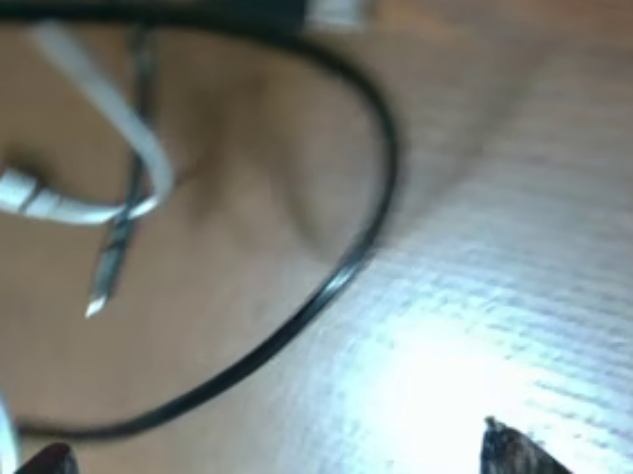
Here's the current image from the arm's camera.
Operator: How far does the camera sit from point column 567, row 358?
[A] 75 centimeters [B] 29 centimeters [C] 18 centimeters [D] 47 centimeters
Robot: C
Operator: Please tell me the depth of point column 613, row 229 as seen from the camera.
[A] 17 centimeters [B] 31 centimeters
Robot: A
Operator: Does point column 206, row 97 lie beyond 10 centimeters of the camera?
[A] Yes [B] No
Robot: A
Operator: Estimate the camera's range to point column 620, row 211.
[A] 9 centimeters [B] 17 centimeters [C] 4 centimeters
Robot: B
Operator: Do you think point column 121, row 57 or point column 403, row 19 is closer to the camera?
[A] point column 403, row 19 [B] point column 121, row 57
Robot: A
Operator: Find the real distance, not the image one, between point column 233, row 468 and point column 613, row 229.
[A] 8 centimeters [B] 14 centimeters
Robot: B
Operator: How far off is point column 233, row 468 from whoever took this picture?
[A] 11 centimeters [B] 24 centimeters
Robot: B
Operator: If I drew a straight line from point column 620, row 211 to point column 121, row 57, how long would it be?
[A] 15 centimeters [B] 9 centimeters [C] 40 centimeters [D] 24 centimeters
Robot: A
